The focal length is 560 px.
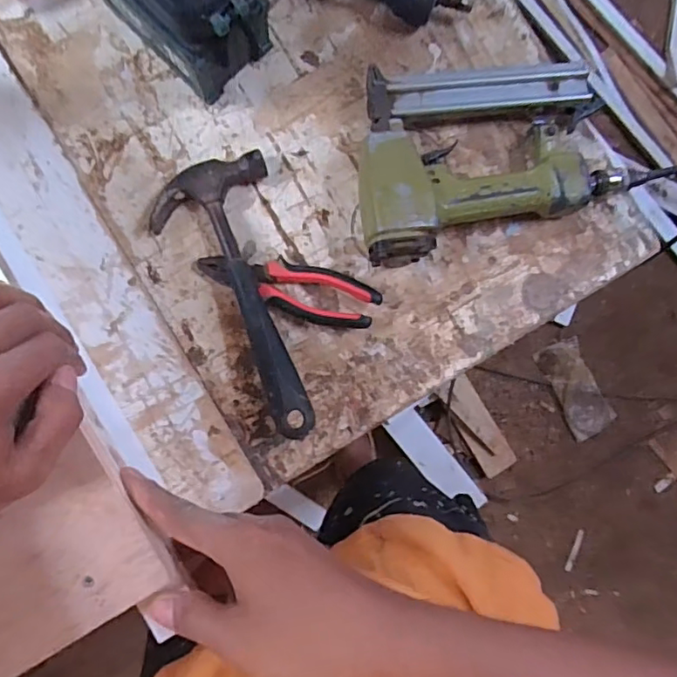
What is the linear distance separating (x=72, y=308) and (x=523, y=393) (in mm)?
1079

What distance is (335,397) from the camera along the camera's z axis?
1.686 feet

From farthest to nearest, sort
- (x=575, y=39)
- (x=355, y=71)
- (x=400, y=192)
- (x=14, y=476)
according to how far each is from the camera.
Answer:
(x=575, y=39), (x=355, y=71), (x=400, y=192), (x=14, y=476)

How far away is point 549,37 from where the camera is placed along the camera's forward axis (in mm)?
1286

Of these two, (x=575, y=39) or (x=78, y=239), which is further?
(x=575, y=39)

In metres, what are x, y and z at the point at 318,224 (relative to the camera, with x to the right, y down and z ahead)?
(-0.018, -0.105, 0.518)

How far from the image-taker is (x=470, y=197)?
18.95 inches

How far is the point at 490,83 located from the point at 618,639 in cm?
137.8

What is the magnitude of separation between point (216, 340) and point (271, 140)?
0.622ft

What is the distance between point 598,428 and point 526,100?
102.5 centimetres

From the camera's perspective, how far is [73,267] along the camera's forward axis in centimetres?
49.6

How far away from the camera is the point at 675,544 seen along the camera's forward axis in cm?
136.9

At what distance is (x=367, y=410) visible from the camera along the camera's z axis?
51.5 centimetres

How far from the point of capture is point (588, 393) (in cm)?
132.3

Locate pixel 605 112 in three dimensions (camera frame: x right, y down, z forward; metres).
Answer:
(0.649, -0.547, 1.368)

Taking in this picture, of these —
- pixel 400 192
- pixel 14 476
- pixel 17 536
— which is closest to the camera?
pixel 14 476

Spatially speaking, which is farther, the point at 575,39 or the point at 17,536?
the point at 575,39

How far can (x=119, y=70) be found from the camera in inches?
19.99

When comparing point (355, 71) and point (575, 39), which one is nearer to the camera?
point (355, 71)

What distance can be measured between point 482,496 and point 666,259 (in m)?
0.723

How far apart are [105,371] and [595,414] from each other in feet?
3.826

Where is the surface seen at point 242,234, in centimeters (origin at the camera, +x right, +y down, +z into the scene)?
(-8.7, -9.5, 51.5)

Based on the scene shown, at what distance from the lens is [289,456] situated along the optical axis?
1.674 ft
